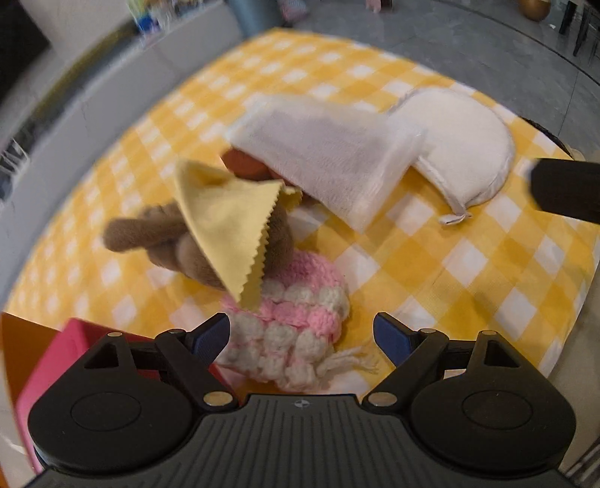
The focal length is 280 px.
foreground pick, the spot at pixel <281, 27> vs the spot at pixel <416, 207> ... The spot at pixel <416, 207>
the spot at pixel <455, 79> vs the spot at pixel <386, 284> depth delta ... 57 centimetres
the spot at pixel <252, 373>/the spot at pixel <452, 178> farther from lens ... The spot at pixel <452, 178>
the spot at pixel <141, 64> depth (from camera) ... 98 centimetres
